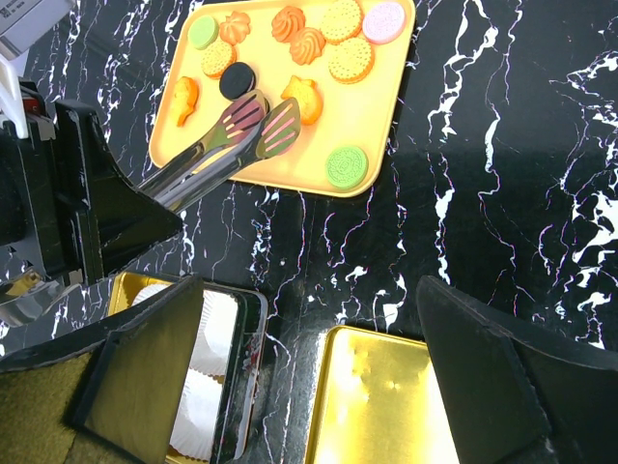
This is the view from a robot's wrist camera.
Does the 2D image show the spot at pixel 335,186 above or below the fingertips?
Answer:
Above.
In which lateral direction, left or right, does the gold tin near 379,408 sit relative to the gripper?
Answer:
right
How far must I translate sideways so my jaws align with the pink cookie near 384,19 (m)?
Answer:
0.076 to the right
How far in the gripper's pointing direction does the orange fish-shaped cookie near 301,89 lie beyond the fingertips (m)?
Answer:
0.294
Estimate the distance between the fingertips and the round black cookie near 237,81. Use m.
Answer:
0.368
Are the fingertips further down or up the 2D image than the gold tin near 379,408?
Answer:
Up.
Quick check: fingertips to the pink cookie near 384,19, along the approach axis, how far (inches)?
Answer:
13.1
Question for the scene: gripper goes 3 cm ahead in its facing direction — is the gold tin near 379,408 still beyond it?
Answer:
No.
